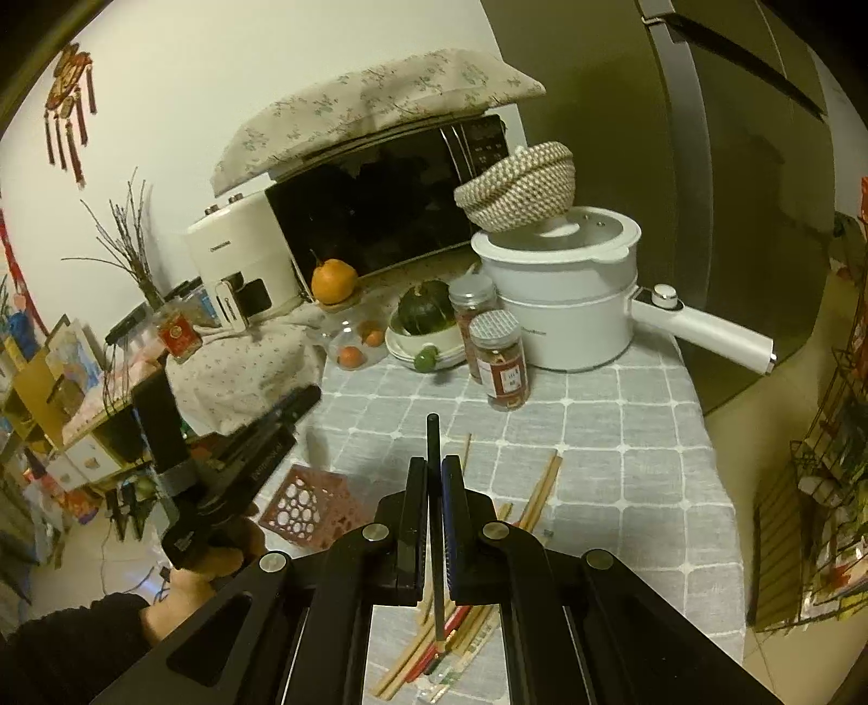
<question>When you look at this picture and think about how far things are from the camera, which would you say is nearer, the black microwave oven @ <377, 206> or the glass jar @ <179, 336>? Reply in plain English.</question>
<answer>The black microwave oven is in front.</answer>
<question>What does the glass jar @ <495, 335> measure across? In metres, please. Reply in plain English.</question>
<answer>Around 0.05 metres, I'd say.</answer>
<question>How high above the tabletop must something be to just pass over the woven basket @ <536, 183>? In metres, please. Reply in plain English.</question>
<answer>It reaches 0.28 metres.</answer>
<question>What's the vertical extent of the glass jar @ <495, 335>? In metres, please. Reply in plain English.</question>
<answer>It's 0.11 metres tall.</answer>
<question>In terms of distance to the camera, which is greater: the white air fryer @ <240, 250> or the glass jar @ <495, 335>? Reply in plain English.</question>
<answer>It's the white air fryer.</answer>
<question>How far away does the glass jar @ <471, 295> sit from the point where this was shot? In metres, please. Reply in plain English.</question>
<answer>That's 0.38 metres.</answer>
